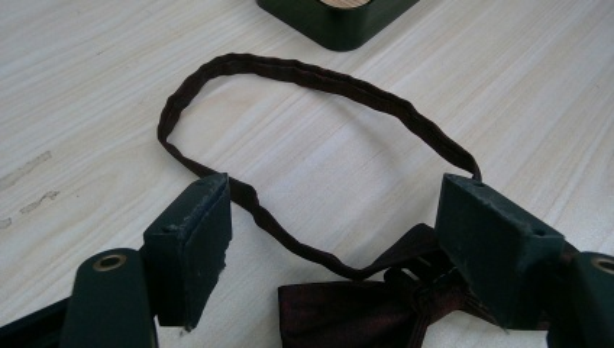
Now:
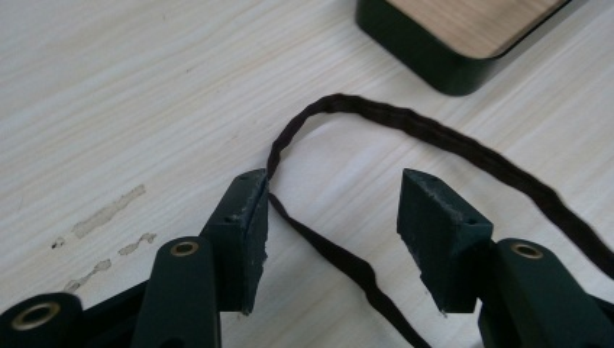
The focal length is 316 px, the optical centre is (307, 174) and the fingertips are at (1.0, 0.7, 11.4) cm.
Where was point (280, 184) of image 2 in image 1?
[180, 137]
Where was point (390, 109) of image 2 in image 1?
[278, 63]
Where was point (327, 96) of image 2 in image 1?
[221, 56]
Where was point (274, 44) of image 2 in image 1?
[181, 25]
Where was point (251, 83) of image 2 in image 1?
[157, 57]
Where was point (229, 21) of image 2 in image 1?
[140, 10]
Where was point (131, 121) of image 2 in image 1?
[41, 99]
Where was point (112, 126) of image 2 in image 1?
[21, 105]
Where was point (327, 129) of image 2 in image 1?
[227, 88]
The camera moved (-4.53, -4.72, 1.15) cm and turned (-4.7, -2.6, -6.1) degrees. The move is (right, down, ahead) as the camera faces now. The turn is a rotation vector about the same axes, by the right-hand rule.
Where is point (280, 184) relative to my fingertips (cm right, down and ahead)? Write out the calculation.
Match in image 1: (180, 137)
Lens distortion: small
With the camera's turn undone = (180, 137) rotated by (4.7, 2.6, 6.1) degrees = (201, 99)
Parallax in y = 99 - 184 = -85 px
Pixels from centre = 99 - 174 = -75 px
Depth = (focal length * move down - pixels from centre * move ahead) / parallax = (316 * (-4.72) - (-75) * 1.15) / (-85) = (-1491.52 - (-86.25)) / (-85) = -1405.27 / (-85) = 16.5 cm
Right of the camera = (x - centre x) * depth / focal length = (280 - 307) * 16.5 / 316 = -1.4 cm
Down from the camera = (y - centre y) * depth / focal length = (184 - 174) * 16.5 / 316 = 0.5 cm
Offset = (right, down, depth) - fingertips = (-1.4, 0.5, 16.5) - (1.0, 0.7, 11.4) = (-2.4, -0.2, 5.1) cm
If I closed now, would that point be between the fingertips? no
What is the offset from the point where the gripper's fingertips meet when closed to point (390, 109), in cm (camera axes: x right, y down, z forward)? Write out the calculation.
Match in image 1: (278, 63)
Lens distortion: small
With the camera's turn undone = (278, 63) rotated by (4.7, 2.6, 6.1) degrees = (305, 31)
Parallax in x = 305 - 390 = -85 px
Pixels from centre = 305 - 307 = -2 px
Depth = (focal length * move right - pixels from centre * move ahead) / parallax = (316 * (-4.53) - (-2) * 1.15) / (-85) = (-1431.48 - (-2.3)) / (-85) = -1429.18 / (-85) = 16.8 cm
Right of the camera = (x - centre x) * depth / focal length = (390 - 307) * 16.8 / 316 = 4.4 cm
Down from the camera = (y - centre y) * depth / focal length = (109 - 174) * 16.8 / 316 = -3.5 cm
Offset = (right, down, depth) - fingertips = (4.4, -3.5, 16.8) - (1.0, 0.7, 11.4) = (3.4, -4.2, 5.4) cm
If I closed now, would that point be between the fingertips? no
